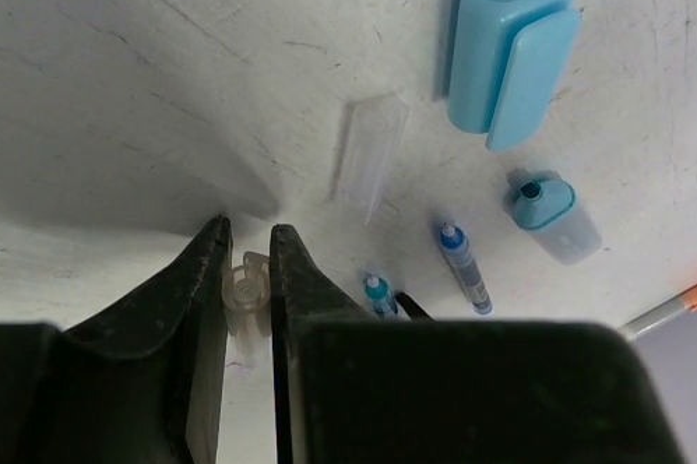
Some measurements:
Relative to the TCP, is the light blue highlighter located at (516, 18) off to the right? True or false?
=> True.
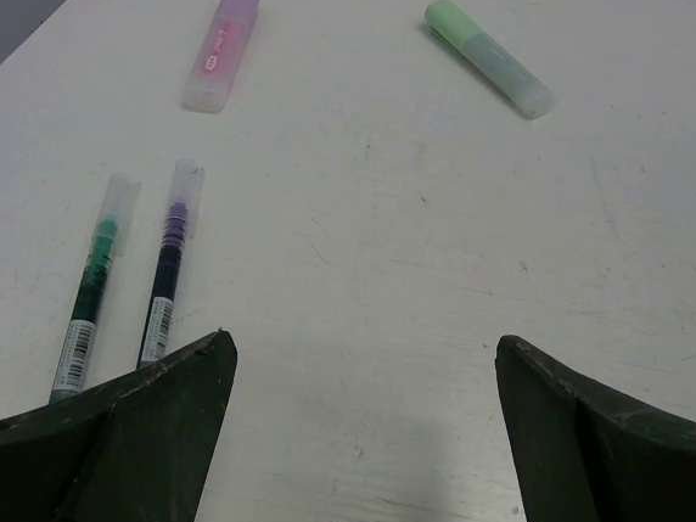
Relative to the TCP, is the pale green highlighter located at (447, 20) off to the right? True or false?
=> True.
